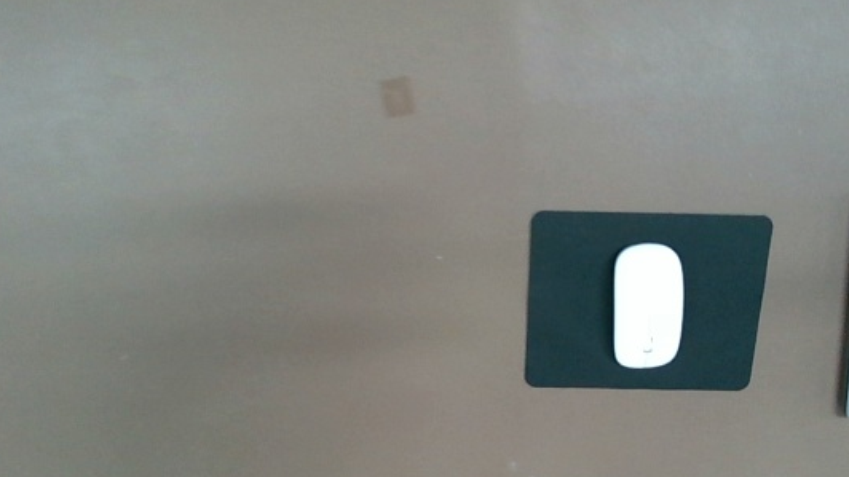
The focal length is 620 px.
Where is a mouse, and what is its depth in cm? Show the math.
Location: (647, 268)
Endpoints: (648, 243), (648, 367)
Span in the image = 367 − 243 = 124 px
Real span ≈ 11.3 cm
Depth = focal length × real span / span in the image = 620 × 11.3 / 124 = 56.5 cm
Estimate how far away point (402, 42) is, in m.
0.490
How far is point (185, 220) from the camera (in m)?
0.534
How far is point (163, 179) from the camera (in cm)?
52.3
